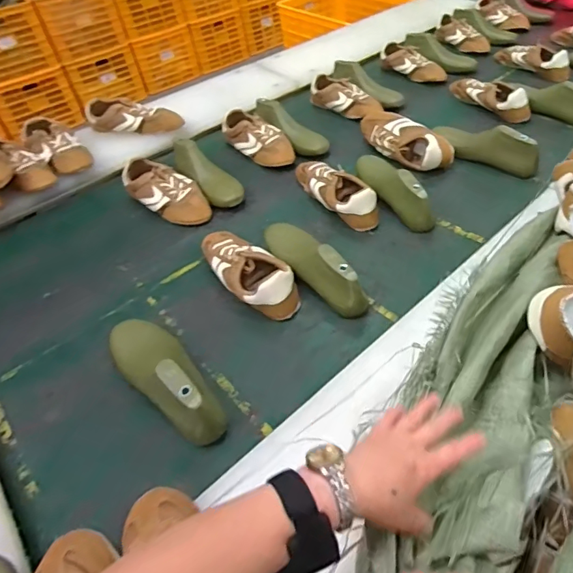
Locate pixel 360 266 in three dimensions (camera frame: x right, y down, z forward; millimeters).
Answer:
(149, -43, 944)

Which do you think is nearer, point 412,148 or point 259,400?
point 259,400

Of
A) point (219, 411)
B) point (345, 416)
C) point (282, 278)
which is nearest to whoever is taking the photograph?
point (345, 416)

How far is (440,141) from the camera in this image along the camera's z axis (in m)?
1.09

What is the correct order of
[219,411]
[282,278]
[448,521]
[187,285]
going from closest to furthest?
[448,521]
[219,411]
[282,278]
[187,285]

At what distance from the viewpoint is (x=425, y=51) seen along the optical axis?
55.77 inches

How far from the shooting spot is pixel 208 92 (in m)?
1.42

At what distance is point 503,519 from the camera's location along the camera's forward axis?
1.558 ft

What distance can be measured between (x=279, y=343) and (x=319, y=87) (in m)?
0.86

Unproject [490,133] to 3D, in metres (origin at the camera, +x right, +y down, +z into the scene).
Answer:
(0.483, -0.362, 1.051)

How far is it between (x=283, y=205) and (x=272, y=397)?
0.47 metres

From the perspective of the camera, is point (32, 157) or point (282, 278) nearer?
point (282, 278)

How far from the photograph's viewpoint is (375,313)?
2.818ft

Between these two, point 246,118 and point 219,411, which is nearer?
point 219,411

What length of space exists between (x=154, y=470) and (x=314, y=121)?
3.284ft

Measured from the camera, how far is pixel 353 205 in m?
0.97

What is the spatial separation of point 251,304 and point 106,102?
83.0 centimetres

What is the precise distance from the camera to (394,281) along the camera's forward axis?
915mm

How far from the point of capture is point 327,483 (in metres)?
0.41

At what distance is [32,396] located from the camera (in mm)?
872

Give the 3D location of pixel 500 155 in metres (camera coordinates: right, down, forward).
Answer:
(0.501, -0.306, 1.043)

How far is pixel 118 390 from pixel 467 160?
860 mm

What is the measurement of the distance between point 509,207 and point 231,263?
58.7 cm
